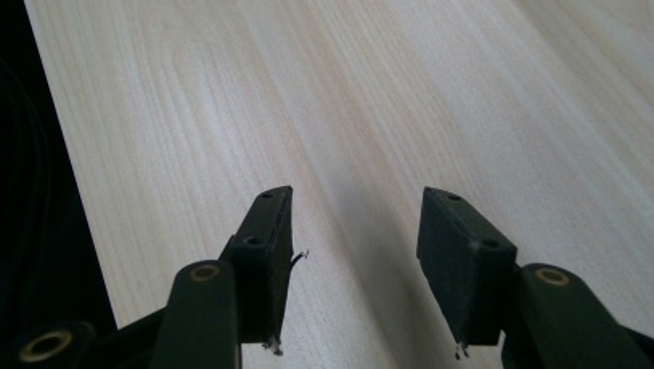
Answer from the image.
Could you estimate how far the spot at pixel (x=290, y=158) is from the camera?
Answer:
14.6 cm.
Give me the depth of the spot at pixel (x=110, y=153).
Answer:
16.3 cm.
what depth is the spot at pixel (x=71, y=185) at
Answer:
26.6 cm.
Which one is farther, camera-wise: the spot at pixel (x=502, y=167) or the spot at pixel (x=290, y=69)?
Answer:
The spot at pixel (x=290, y=69).
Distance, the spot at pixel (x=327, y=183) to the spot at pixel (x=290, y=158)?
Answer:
1.9 cm.
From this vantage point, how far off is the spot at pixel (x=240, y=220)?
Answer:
14.5 cm.
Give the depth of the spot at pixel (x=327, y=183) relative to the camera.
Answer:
14.1 cm.
